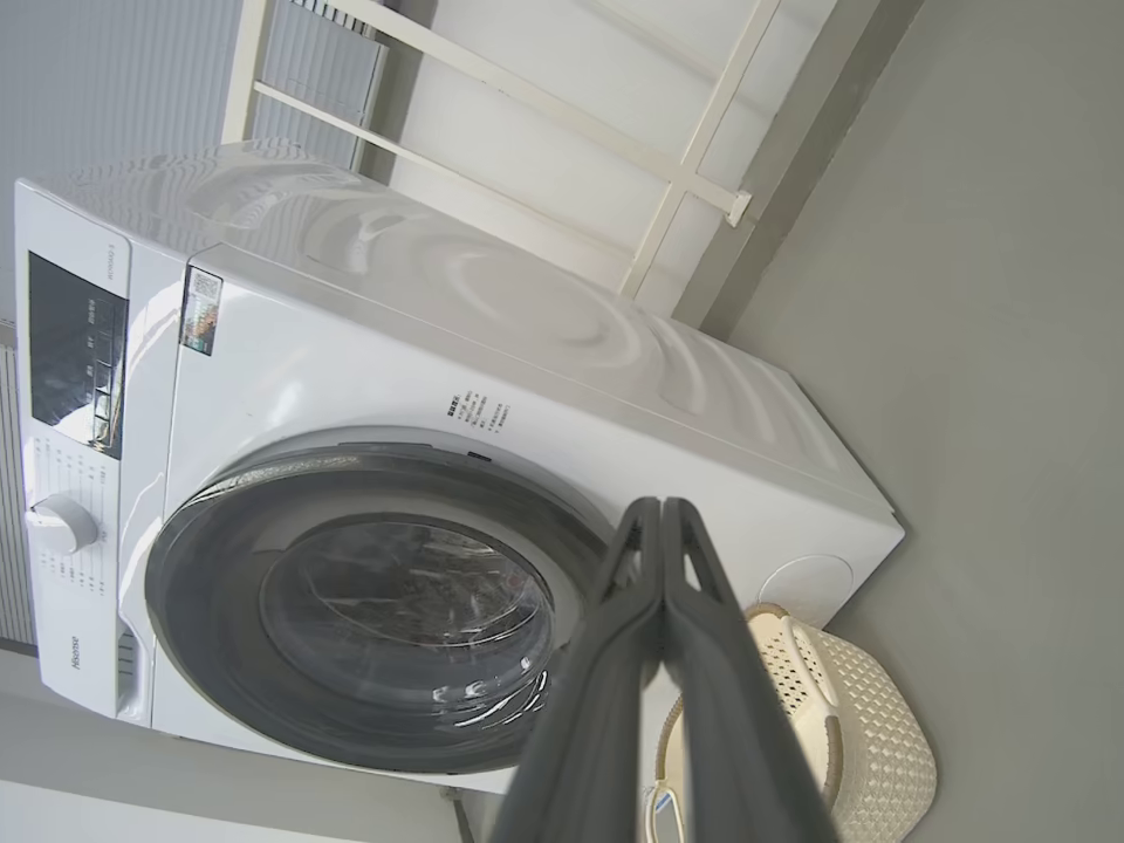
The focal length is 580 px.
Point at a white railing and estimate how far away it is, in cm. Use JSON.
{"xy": [669, 168], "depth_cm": 117.5}
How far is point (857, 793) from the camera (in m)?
0.427
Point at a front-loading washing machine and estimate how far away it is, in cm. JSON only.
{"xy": [356, 417], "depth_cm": 46.1}
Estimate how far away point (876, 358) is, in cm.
76.6
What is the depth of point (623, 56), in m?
1.108
